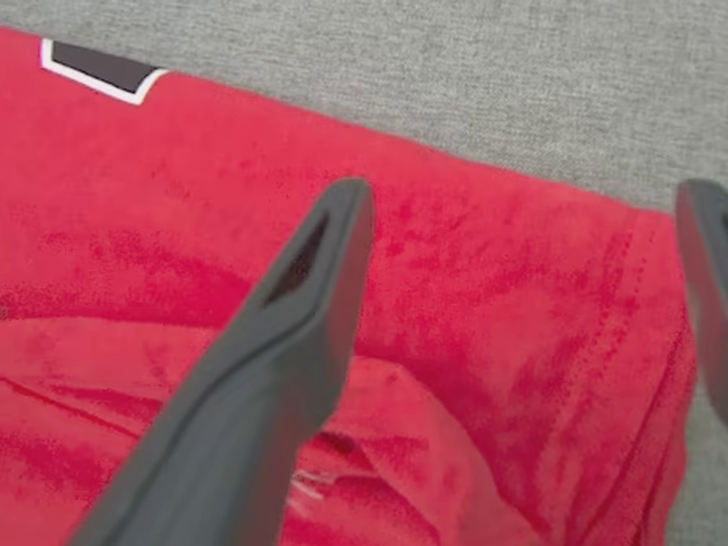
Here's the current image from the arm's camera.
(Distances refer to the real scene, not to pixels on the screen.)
Operator: Please estimate how far the spot at x=182, y=309 lies from the spot at x=201, y=135.
Robot: About 4.5 centimeters
Operator: How far from the camera would you say the spot at x=201, y=135 is?
Robot: About 21.1 centimeters
Operator: the spot at x=184, y=116 further than 40 centimeters from cam
(Y/N)
Robot: N
Operator: Report the depth value at the spot at x=182, y=309.
Robot: About 20.8 centimeters
Operator: What's the camera's distance to the spot at x=174, y=473?
Robot: About 7.3 centimeters
